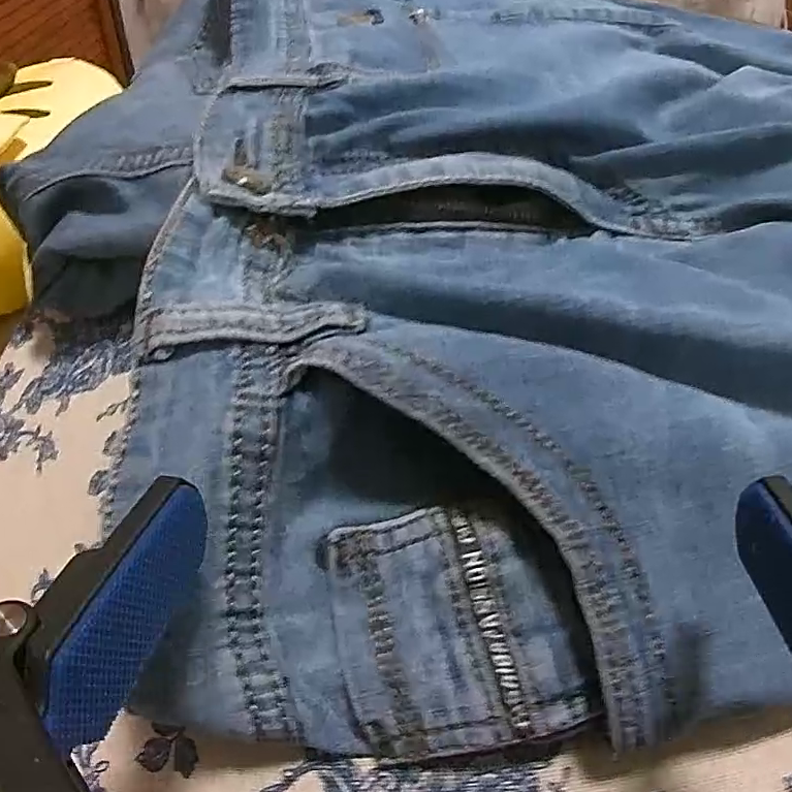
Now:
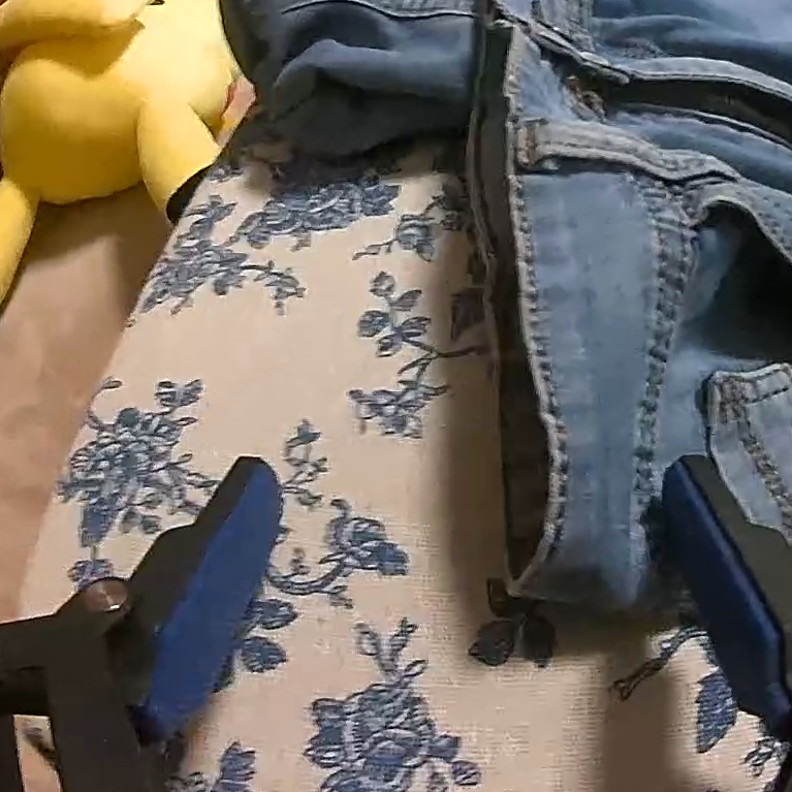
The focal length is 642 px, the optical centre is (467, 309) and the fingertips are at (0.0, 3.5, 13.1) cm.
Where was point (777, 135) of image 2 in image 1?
[515, 223]
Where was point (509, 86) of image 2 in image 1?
[148, 271]
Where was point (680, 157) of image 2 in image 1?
[302, 314]
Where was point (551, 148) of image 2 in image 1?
[160, 338]
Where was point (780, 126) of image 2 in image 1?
[524, 210]
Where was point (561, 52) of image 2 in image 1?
[234, 205]
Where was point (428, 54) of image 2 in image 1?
[147, 214]
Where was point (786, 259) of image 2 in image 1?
[397, 409]
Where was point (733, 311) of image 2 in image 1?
[379, 453]
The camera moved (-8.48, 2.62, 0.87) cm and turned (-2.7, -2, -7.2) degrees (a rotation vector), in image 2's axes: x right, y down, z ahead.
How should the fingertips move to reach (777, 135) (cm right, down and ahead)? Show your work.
Match in image 1: (515, 223)
Lens distortion: too large to triangulate
Depth ~ 20.5 cm
Right of the camera ~ 11.1 cm
Down from the camera ~ -6.2 cm
From the fingertips = (right, down, depth) - fingertips = (11.1, -6.2, 20.5) - (0.0, 3.5, 13.1) = (11.1, -9.7, 7.4) cm
Between the fingers? no
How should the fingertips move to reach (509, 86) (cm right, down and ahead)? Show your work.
Match in image 1: (148, 271)
Lens distortion: too large to triangulate
Depth ~ 14.6 cm
Right of the camera ~ 1.0 cm
Down from the camera ~ -5.3 cm
From the fingertips = (right, down, depth) - fingertips = (1.0, -5.3, 14.6) - (0.0, 3.5, 13.1) = (1.0, -8.8, 1.5) cm
Between the fingers? no
